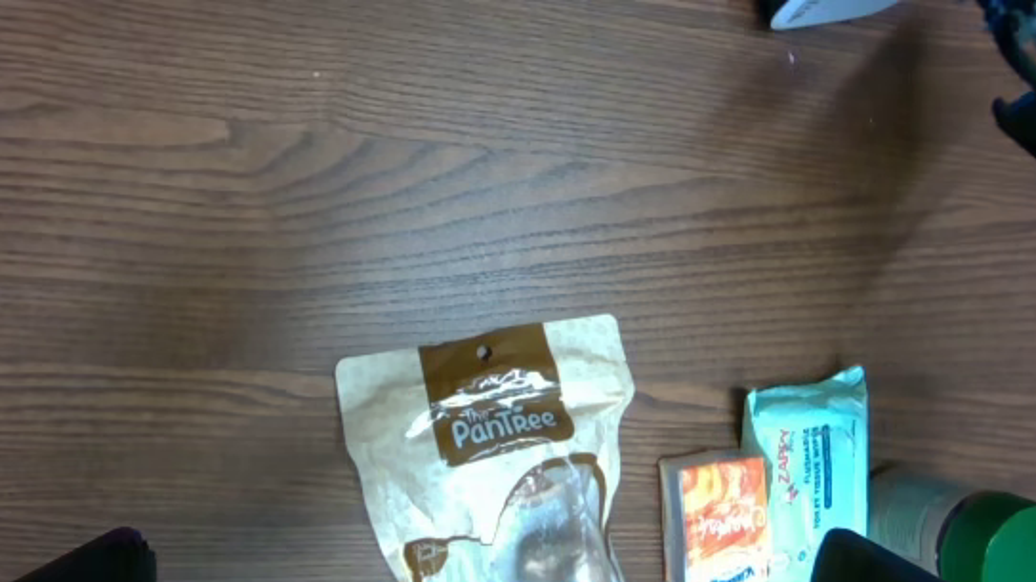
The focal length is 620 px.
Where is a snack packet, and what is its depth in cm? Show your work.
Location: (483, 413)
Edges: (377, 532), (612, 502)
Apparent span = √((612 − 377)² + (532 − 502)²) = 237 px
True span ≈ 12.8 cm
Distance from the camera = focal length × true span / apparent span = 620 × 12.8 / 237 = 33.5 cm
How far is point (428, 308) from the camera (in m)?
0.325
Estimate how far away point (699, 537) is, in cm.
33.3
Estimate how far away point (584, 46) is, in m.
0.336
